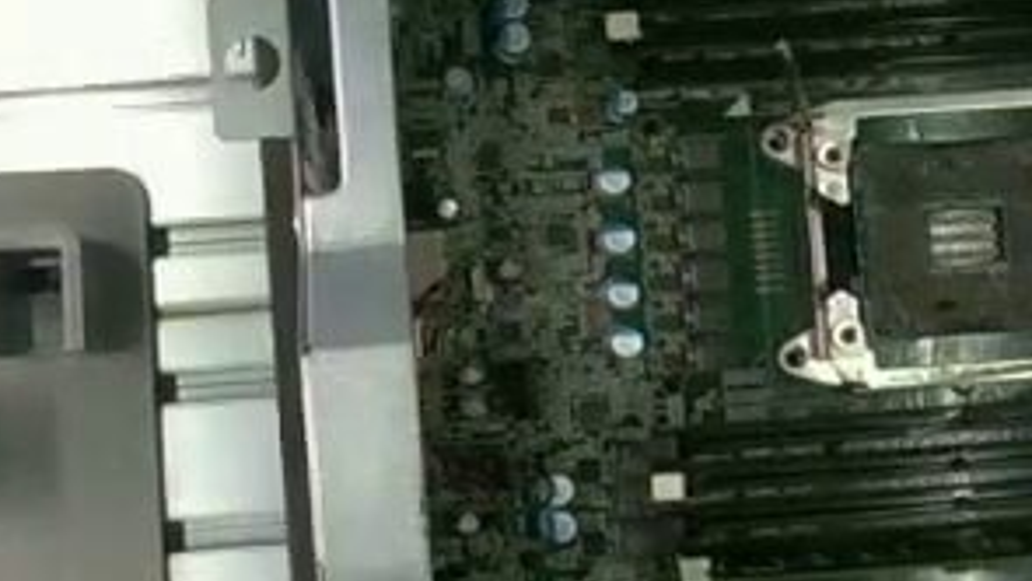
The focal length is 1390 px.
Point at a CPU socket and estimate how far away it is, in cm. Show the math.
Position in the image: (967, 211)
Opposite edges: (940, 94), (963, 380)
Size in pixels = √((963 − 940)² + (380 − 94)²) = 287 px
Real size ≈ 7.5 cm
Depth = focal length × real size / size in pixels = 1390 × 7.5 / 287 = 36.3 cm
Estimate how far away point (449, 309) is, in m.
0.359
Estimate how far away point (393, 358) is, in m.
0.206
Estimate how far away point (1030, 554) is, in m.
0.358
